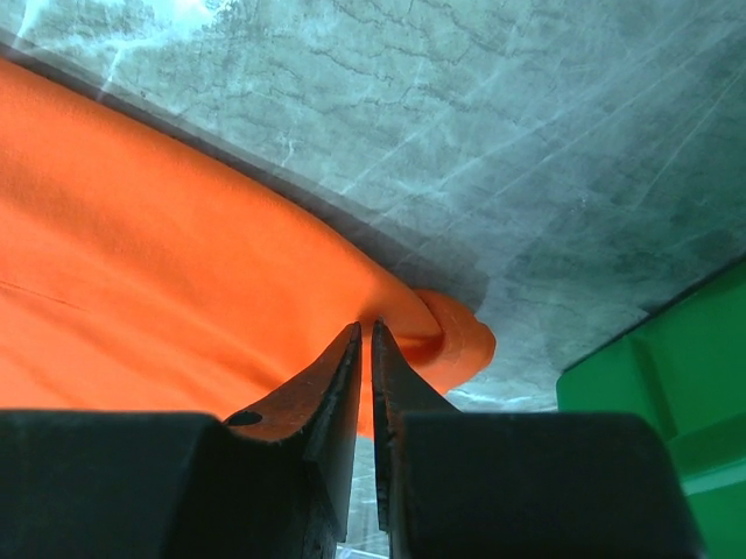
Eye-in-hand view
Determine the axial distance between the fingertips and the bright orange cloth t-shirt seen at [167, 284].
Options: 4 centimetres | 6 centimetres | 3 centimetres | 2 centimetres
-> 2 centimetres
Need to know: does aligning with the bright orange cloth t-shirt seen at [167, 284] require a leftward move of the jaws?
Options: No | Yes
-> Yes
